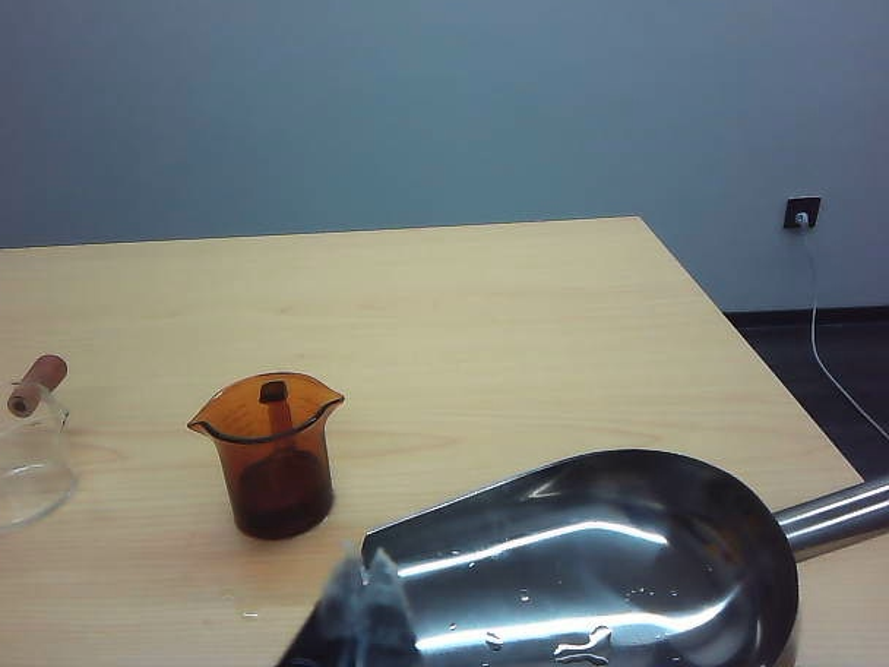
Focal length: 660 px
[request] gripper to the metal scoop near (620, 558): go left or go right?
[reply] Right
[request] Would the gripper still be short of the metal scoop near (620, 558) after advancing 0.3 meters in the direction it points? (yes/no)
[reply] No
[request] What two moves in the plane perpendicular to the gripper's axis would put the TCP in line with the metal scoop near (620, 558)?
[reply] 0.087 meters to the right, 0.154 meters down
